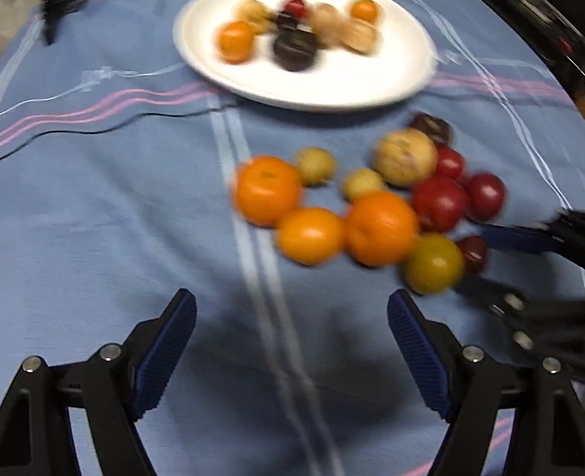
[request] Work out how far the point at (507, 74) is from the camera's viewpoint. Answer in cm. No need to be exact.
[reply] 28 centimeters.
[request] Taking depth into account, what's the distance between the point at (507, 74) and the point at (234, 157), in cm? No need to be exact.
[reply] 36 centimeters.
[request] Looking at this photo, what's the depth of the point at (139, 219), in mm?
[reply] 185 millimeters.
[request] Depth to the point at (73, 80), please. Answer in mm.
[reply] 226 millimeters.
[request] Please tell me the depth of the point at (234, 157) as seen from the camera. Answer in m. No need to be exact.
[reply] 0.21 meters.
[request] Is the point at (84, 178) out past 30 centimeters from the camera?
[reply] No.
